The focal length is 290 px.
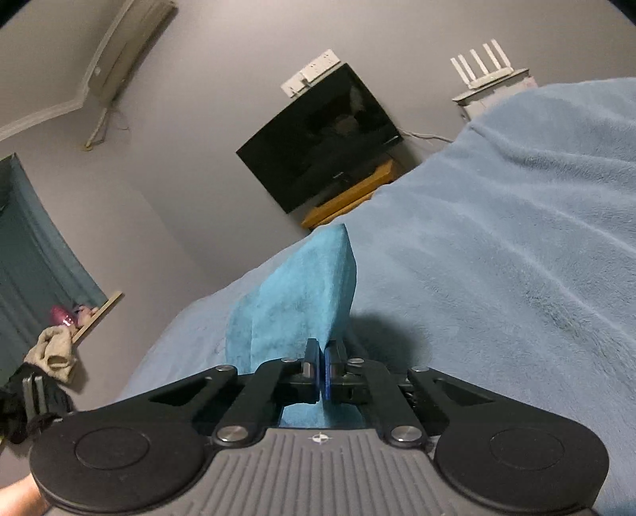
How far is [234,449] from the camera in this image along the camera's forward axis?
0.053m

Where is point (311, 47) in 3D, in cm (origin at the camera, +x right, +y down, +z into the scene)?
(-6.2, -143.2, 145.5)

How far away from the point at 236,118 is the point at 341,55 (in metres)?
0.840

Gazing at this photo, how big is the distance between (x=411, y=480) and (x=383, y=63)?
193.3cm

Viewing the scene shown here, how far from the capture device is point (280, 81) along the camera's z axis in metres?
1.632

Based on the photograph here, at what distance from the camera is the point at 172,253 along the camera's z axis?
2.465m

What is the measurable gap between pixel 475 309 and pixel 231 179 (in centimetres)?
218.0

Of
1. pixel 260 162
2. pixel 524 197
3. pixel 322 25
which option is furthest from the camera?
pixel 260 162

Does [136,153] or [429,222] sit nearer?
[429,222]

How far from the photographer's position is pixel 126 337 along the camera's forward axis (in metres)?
1.904

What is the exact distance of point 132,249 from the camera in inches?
85.60

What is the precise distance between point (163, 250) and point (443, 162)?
248.6 centimetres

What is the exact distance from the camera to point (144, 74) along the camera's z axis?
1730 millimetres

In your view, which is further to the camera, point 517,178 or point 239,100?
point 239,100

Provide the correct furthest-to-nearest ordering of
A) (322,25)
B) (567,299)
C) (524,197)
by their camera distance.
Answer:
(322,25) → (524,197) → (567,299)

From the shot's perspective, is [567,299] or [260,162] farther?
[260,162]

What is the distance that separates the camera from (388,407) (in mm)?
70

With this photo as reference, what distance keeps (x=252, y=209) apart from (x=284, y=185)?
1.311 feet

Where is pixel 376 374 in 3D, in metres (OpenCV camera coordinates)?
(0.018, 0.031, 0.093)

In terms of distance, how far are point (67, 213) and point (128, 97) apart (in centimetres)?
112.4

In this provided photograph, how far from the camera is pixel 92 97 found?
1.862 metres

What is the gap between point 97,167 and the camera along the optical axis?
205.7 cm

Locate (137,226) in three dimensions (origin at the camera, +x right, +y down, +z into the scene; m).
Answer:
(-1.604, -0.473, 2.267)
